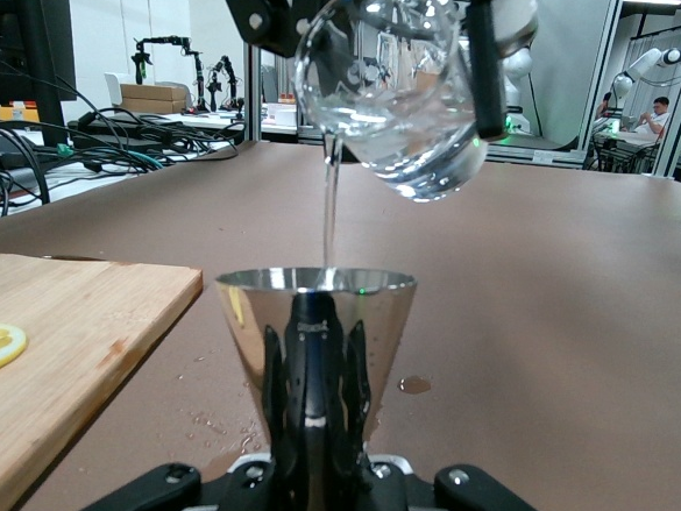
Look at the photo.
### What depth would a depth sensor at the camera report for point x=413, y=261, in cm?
approx. 47.7cm

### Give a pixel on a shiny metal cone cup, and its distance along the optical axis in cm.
x=317, y=320, 9.6cm

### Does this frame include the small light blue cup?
no

